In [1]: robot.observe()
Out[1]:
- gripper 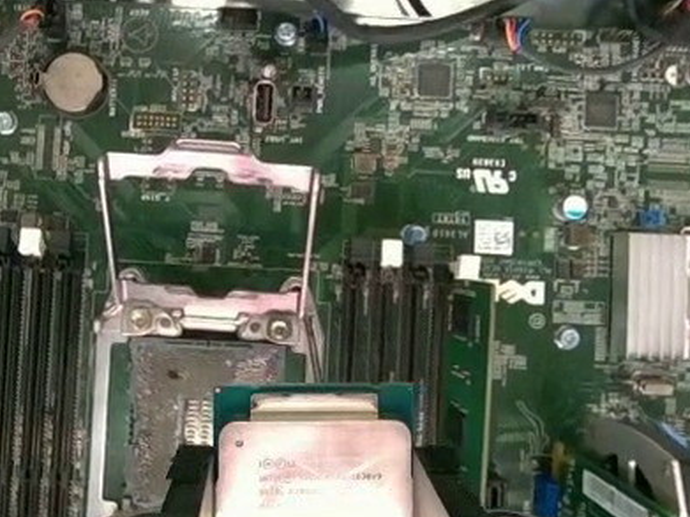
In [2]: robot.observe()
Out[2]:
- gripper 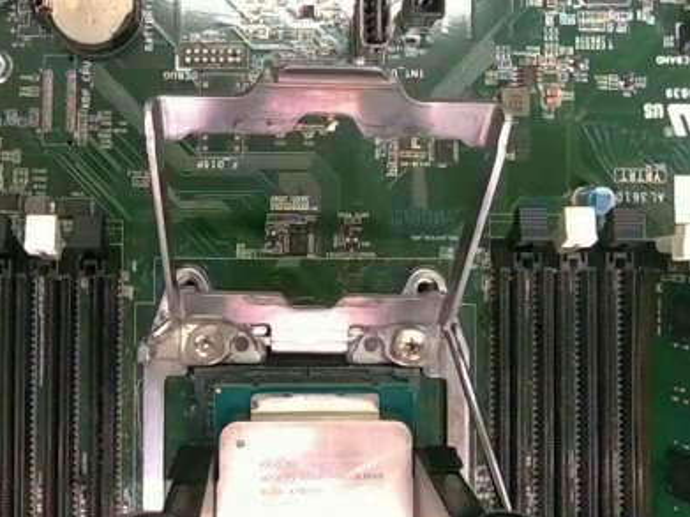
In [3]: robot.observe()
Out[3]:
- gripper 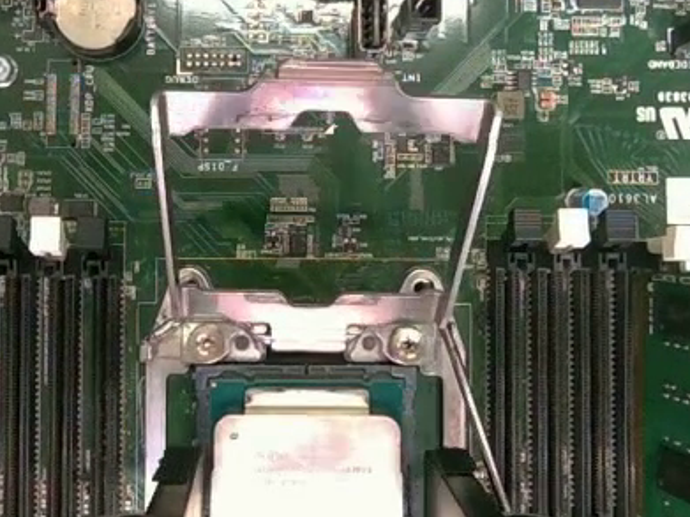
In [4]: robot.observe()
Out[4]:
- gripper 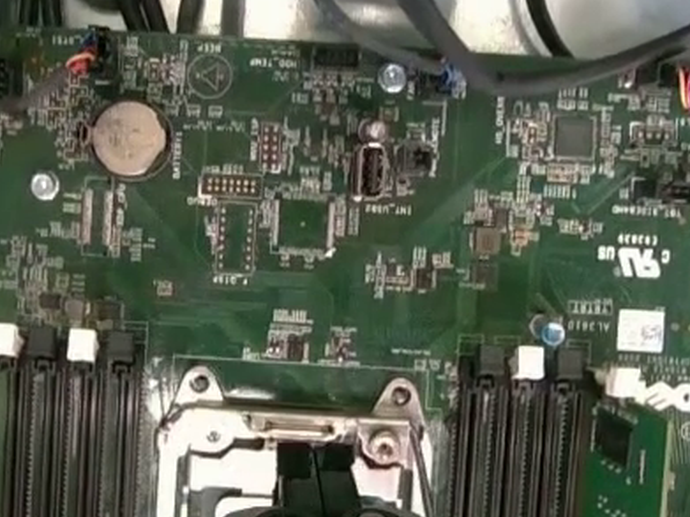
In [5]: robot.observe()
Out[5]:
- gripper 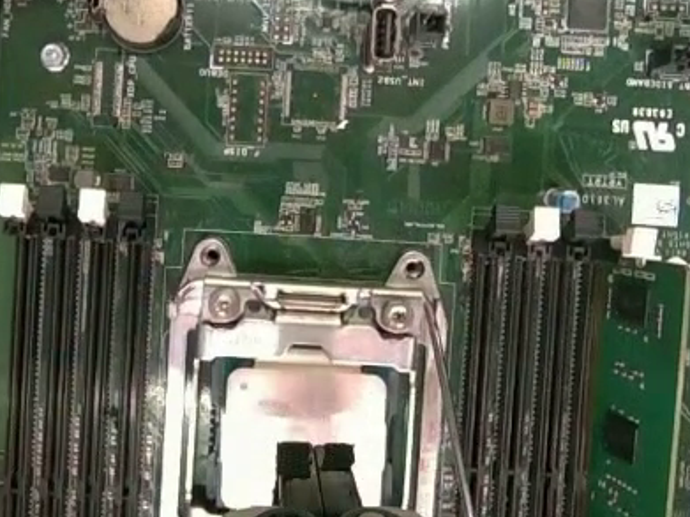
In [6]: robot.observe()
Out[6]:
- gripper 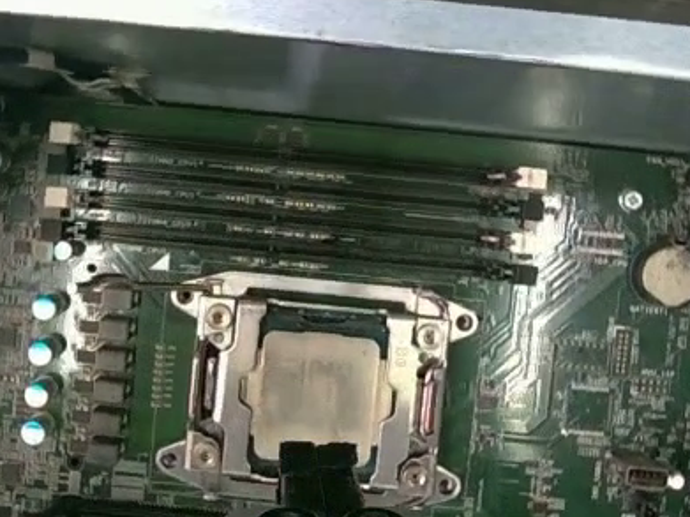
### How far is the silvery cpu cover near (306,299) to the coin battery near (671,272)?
12.1 centimetres

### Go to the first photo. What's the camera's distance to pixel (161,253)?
23.3 centimetres

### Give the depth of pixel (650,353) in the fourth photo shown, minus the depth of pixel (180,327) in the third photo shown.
4.5 centimetres

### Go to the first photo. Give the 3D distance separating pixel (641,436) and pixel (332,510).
9.2 centimetres

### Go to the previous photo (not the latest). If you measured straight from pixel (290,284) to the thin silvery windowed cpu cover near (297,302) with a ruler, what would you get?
0.5 centimetres

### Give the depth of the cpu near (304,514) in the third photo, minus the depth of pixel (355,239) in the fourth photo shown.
-3.4 centimetres

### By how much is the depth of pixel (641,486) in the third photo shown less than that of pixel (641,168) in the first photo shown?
7.7 centimetres

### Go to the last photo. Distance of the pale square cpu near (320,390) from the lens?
23.1 centimetres

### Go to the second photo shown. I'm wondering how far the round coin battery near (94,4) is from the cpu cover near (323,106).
5.8 centimetres

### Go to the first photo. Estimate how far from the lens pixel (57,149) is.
22.8 centimetres

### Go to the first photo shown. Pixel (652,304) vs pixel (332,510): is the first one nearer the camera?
nope

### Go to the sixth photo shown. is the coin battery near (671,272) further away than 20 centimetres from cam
yep

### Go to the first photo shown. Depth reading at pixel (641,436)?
19.8 centimetres

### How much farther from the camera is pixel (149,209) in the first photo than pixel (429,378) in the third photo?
6.1 centimetres

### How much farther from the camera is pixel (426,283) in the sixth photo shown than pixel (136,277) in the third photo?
7.5 centimetres

